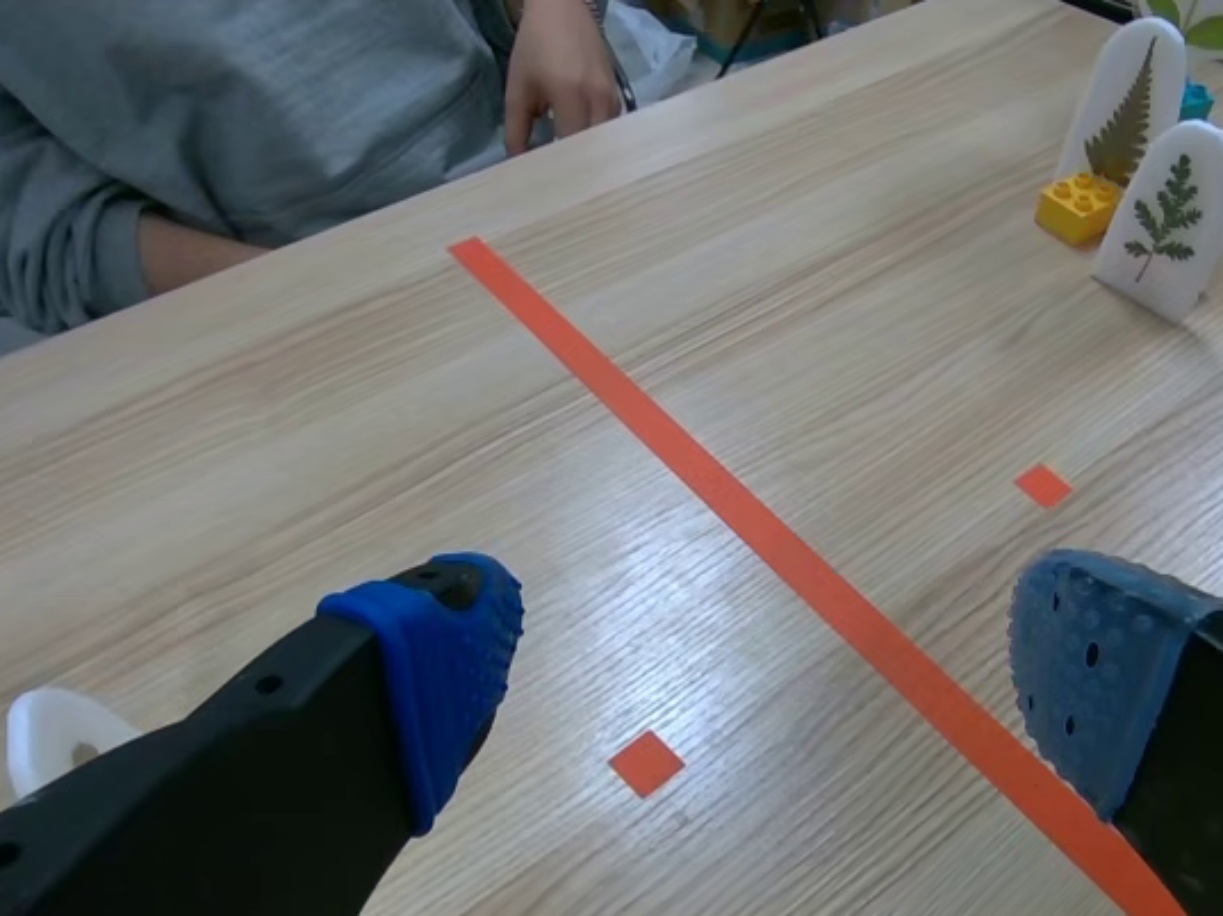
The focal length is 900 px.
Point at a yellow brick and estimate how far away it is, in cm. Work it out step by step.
Location: (1076, 208)
Endpoints: (1062, 238), (1090, 175)
Span in pixels = sqrt((1090 - 1062)^2 + (238 - 175)^2) = 69 px
True span ≈ 3.9 cm
Depth = focal length * true span / span in pixels = 900 * 3.9 / 69 = 50.9 cm
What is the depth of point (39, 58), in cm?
58.7
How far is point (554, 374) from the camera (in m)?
0.450
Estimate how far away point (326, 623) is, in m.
0.097
